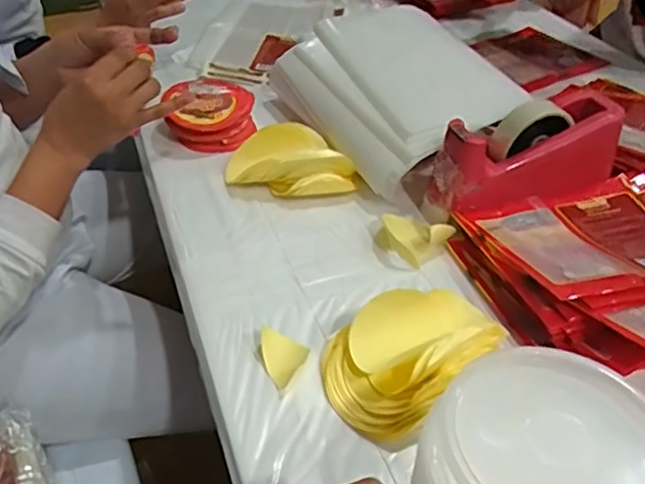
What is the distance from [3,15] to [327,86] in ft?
1.756

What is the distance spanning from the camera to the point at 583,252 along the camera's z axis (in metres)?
0.565

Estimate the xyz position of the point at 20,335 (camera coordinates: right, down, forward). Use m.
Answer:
(-0.326, 0.100, 0.632)

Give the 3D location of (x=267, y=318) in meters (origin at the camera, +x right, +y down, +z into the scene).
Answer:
(-0.049, 0.068, 0.536)

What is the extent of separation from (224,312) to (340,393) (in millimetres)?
133

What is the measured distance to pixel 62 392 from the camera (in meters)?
0.650

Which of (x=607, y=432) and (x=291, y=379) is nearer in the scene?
(x=607, y=432)

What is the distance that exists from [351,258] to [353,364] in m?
0.153

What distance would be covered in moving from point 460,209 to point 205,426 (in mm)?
383

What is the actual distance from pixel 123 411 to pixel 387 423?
35.5cm

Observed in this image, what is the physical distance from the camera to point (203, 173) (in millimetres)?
706

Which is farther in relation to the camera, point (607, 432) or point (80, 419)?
point (80, 419)

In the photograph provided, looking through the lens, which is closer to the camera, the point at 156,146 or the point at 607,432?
the point at 607,432

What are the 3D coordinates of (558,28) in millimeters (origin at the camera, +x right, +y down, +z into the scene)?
(415, -377, 1097)

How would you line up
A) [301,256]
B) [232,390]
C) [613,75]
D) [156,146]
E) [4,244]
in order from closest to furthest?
[232,390]
[4,244]
[301,256]
[156,146]
[613,75]

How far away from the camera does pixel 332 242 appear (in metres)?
0.627

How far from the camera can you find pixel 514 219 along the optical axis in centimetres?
61.4

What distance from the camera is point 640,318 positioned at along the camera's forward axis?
0.492 m

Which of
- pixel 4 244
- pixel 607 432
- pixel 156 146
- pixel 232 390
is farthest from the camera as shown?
pixel 156 146

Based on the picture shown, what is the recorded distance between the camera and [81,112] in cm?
54.8

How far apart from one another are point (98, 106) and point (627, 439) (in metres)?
0.488

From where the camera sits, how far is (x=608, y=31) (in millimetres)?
1168

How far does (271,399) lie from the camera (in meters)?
0.475
